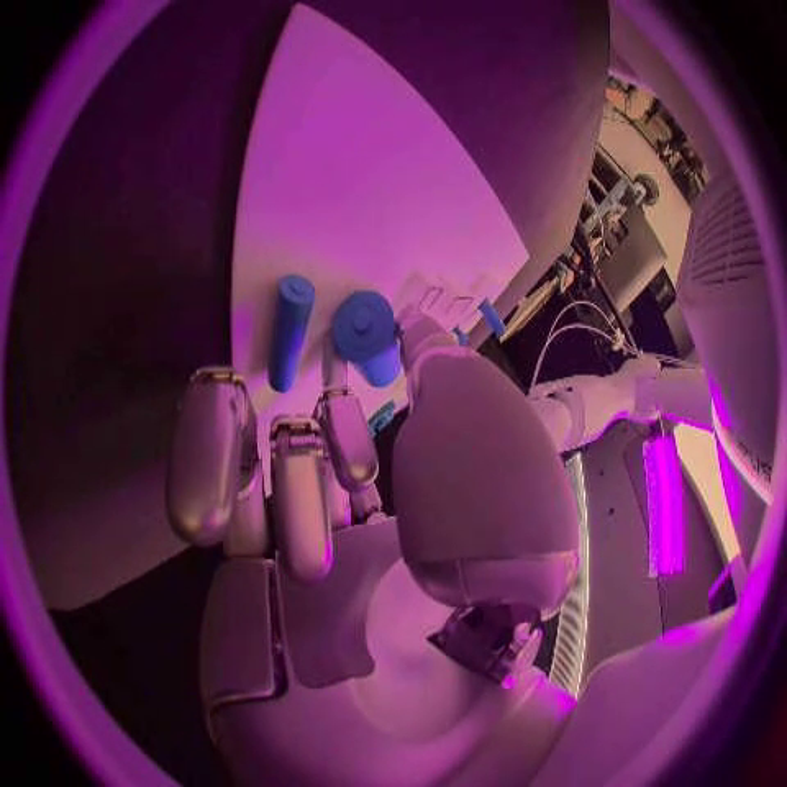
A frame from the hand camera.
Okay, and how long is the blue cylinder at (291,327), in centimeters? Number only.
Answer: 5.6
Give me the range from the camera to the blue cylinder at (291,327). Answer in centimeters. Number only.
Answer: 8.7
